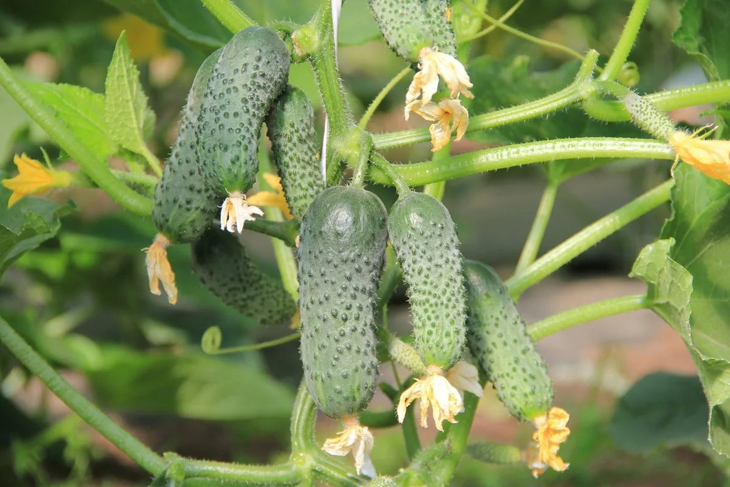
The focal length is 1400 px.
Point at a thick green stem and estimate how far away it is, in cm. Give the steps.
Location: (525, 157)
Endpoints: (369, 175), (665, 143)
Size in pixels = sqrt((665 - 369)^2 + (175 - 143)^2) = 298 px
Actual size ≈ 12.6 cm
Depth = focal length * actual size / size in pixels = 1400 * 12.6 / 298 = 59.2 cm
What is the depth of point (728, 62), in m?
0.71
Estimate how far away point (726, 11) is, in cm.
71.2
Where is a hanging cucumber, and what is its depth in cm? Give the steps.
Location: (340, 308)
Endpoints: (340, 186), (358, 471)
Size in pixels = sqrt((358 - 340)^2 + (471 - 186)^2) = 286 px
Actual size ≈ 11.1 cm
Depth = focal length * actual size / size in pixels = 1400 * 11.1 / 286 = 54.3 cm
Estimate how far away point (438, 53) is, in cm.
52.9
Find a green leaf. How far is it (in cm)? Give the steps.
Location: (126, 101)
Endpoints: (121, 32), (132, 150)
Size in pixels = sqrt((132 - 121)^2 + (150 - 32)^2) = 119 px
Actual size ≈ 5.7 cm
Depth = focal length * actual size / size in pixels = 1400 * 5.7 / 119 = 67.1 cm
